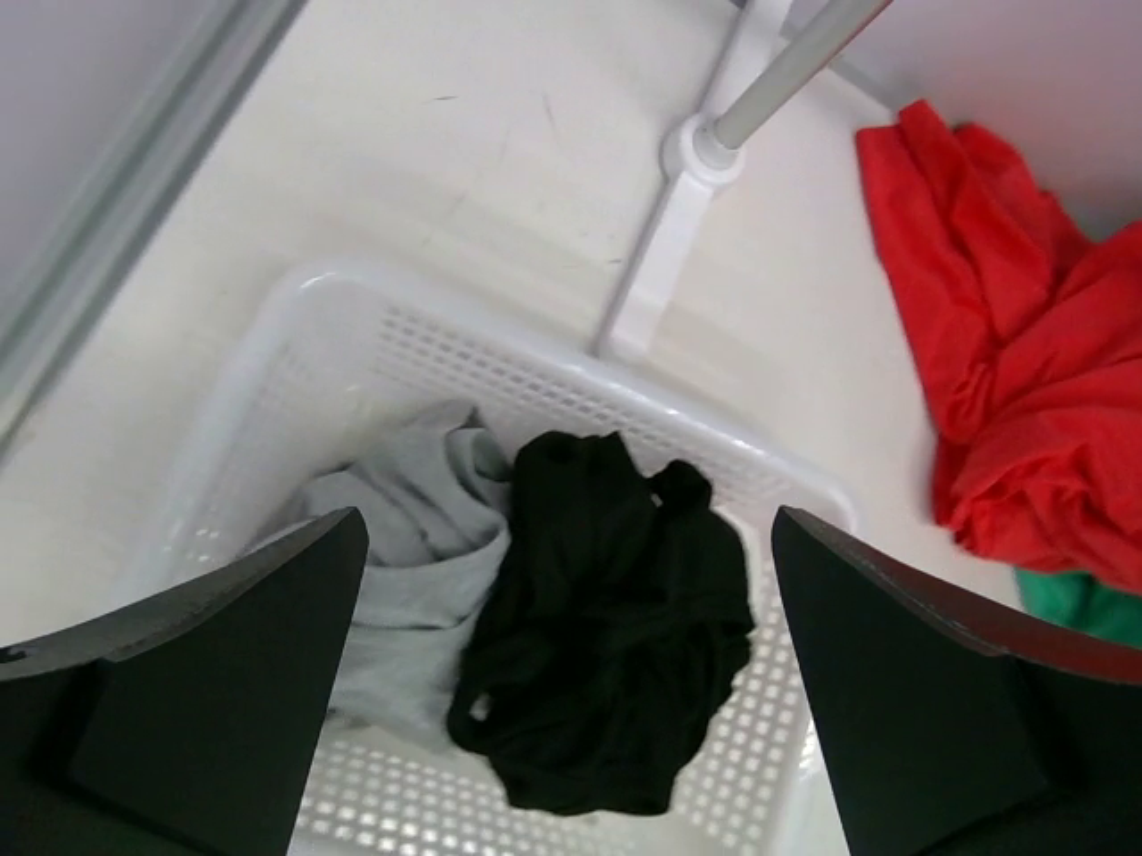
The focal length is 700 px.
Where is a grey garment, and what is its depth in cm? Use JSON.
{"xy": [430, 489], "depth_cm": 36.3}
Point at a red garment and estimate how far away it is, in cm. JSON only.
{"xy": [1021, 311], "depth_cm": 57.6}
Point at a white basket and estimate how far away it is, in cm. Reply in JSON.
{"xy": [354, 346], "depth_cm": 38.2}
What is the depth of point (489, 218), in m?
0.479
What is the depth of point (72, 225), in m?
0.408
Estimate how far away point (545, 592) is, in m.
0.351
